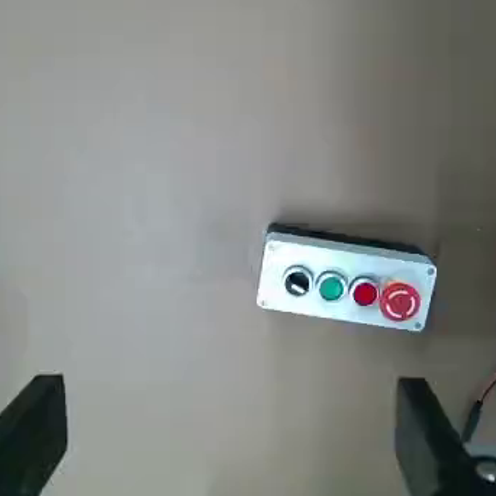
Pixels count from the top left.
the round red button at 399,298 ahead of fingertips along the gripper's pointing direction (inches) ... 14.7
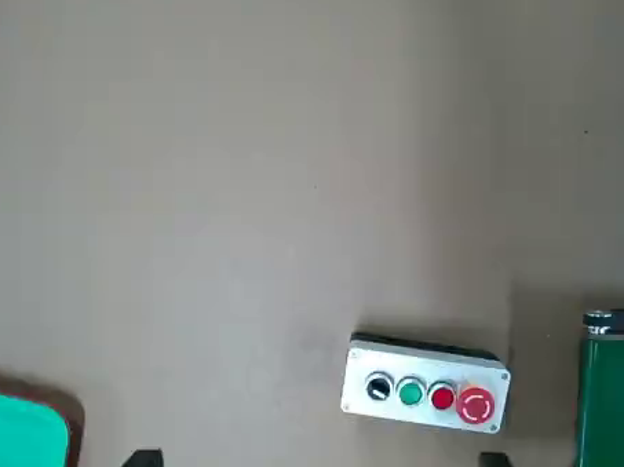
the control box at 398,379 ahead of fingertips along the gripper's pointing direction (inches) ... 15.4
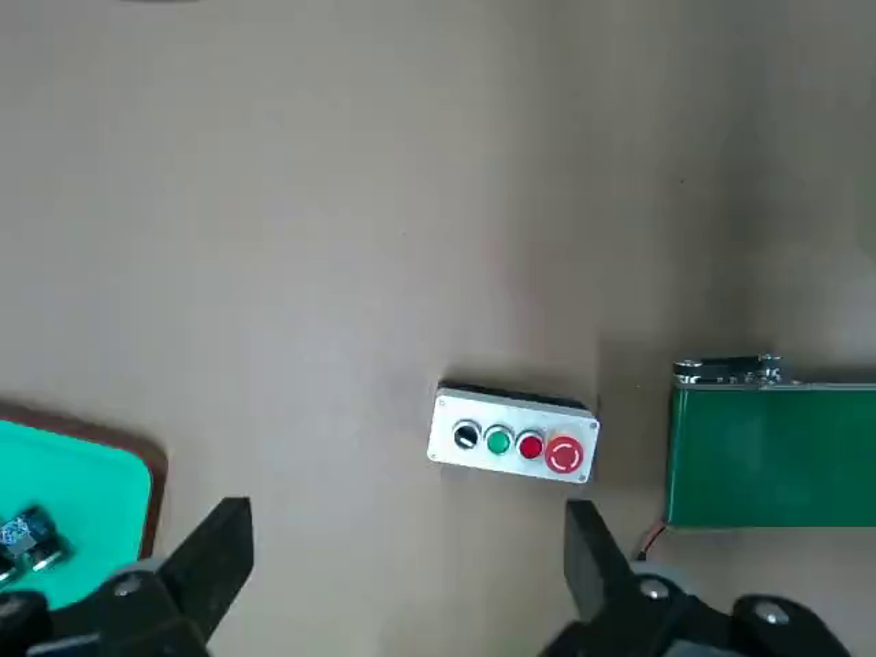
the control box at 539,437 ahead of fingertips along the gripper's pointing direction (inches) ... 14.8
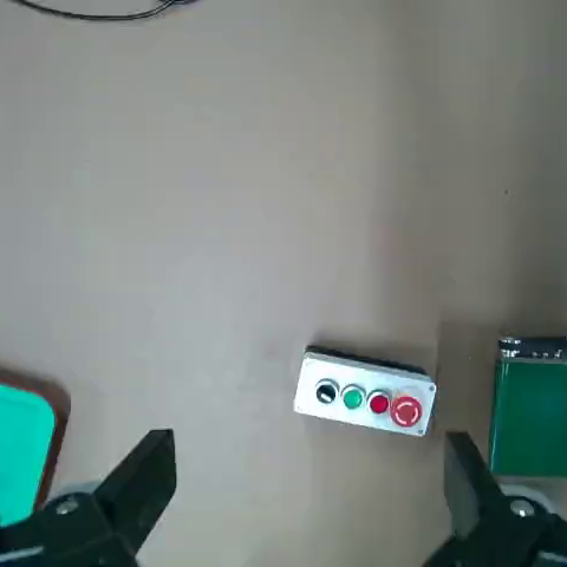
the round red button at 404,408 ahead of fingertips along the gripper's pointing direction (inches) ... 15.1
